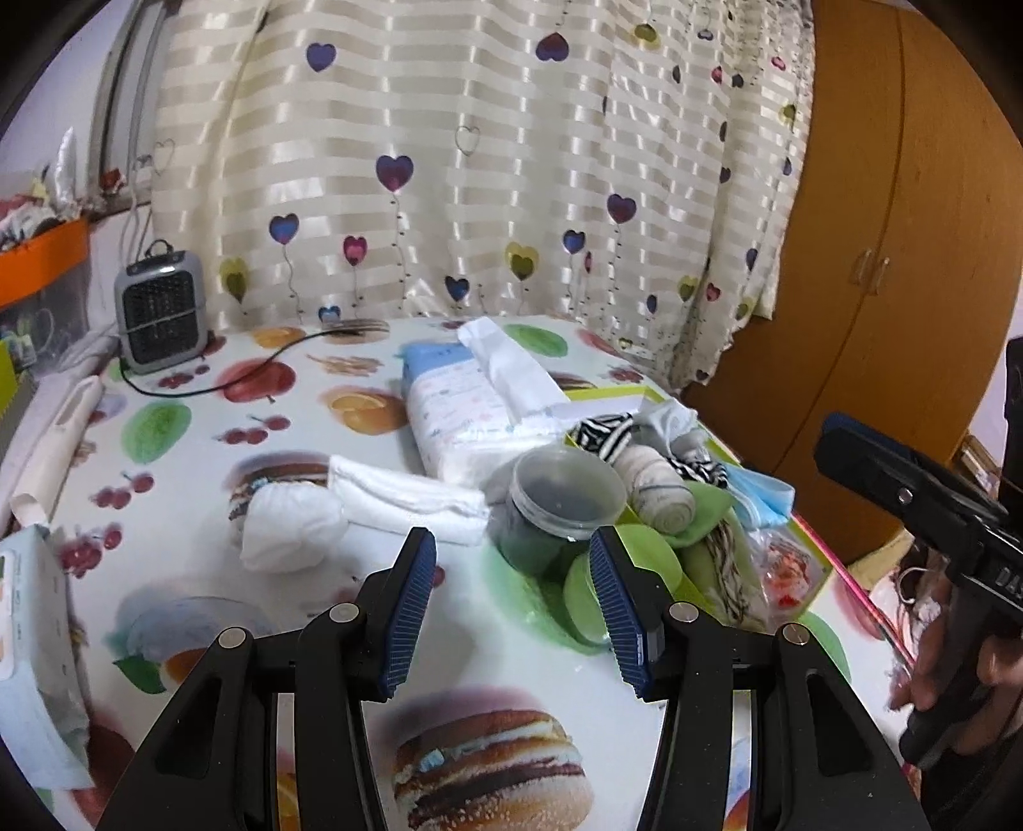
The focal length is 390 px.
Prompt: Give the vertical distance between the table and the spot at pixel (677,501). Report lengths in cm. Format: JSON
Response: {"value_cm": 5.5}

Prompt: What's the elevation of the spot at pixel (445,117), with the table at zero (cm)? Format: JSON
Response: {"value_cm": 30.3}

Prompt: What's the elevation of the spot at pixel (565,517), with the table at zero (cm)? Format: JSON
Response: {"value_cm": 5.8}

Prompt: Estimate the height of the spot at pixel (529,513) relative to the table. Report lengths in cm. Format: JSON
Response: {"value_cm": 5.1}

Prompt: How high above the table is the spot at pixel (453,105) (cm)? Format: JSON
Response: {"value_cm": 32.6}

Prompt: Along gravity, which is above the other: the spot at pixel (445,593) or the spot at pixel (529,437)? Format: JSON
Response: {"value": "spot at pixel (529,437)"}

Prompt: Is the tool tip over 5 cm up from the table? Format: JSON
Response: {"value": true}

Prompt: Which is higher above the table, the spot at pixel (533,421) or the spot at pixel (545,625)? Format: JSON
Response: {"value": "spot at pixel (533,421)"}

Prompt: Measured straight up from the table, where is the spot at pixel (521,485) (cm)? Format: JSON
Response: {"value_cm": 5.8}

